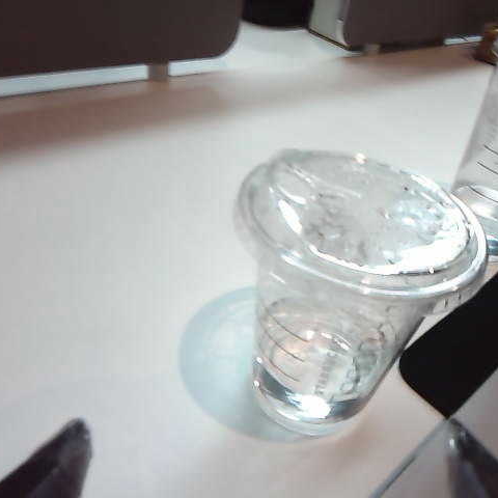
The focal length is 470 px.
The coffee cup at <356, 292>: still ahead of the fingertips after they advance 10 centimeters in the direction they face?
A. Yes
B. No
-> B
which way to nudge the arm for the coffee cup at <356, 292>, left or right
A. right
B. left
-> A
